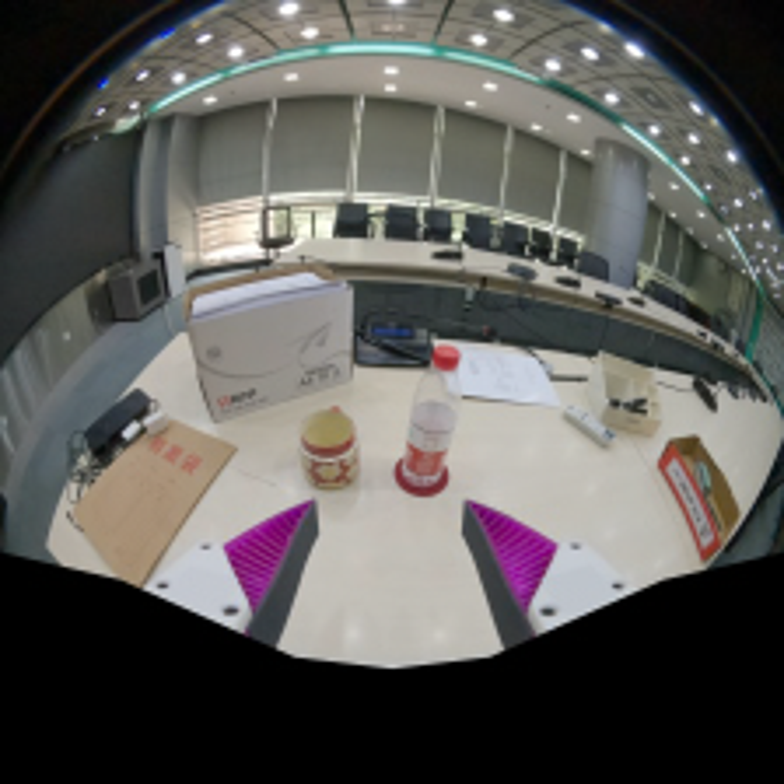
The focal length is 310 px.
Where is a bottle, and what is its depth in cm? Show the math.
Pixel: (435, 397)
Opposite edges: (412, 417), (454, 424)
Size in the image = sqrt((454 - 412)^2 + (424 - 417)^2) = 43 px
True size ≈ 5.3 cm
Distance from the camera = focal length * true size / size in the image = 310 * 5.3 / 43 = 38.2 cm
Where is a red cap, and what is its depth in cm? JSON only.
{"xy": [446, 358], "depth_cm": 33.3}
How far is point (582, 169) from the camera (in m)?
4.151
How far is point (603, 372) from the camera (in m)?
0.659
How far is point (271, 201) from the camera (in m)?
3.913
